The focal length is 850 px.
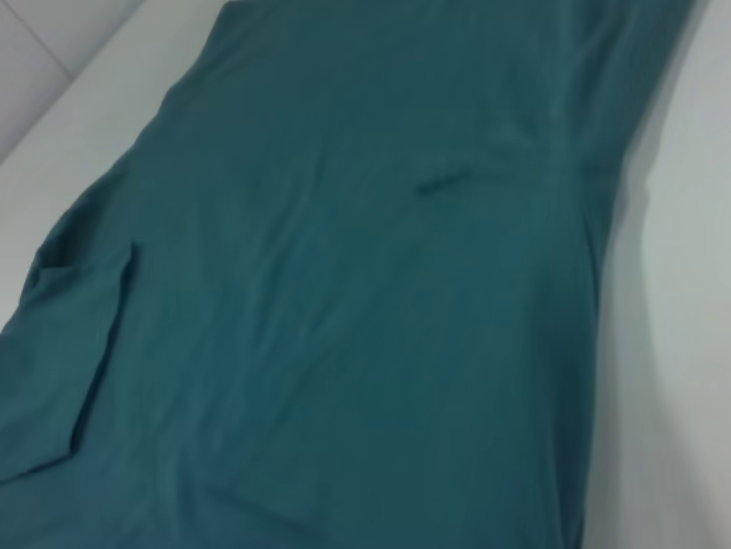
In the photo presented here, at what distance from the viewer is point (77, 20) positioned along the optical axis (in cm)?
116.7

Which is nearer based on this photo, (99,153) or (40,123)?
(99,153)

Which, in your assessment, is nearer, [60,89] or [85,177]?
[85,177]

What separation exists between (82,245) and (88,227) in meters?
0.03

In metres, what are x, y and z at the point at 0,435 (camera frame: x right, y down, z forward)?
(-0.204, 0.090, 0.481)

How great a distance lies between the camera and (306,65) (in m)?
0.64

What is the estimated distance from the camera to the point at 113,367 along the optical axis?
1.524ft

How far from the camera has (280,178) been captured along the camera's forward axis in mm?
516

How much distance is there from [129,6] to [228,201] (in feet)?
2.68

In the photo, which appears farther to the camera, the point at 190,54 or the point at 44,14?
the point at 44,14

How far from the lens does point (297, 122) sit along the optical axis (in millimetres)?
565

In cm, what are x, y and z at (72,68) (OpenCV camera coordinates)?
(-39.5, -27.8, 115.7)

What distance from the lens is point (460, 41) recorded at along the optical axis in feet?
1.70

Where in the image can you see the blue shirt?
[372, 283]

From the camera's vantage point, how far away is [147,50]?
3.313ft

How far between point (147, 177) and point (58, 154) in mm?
288

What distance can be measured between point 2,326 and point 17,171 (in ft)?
1.25

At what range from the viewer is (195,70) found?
801mm
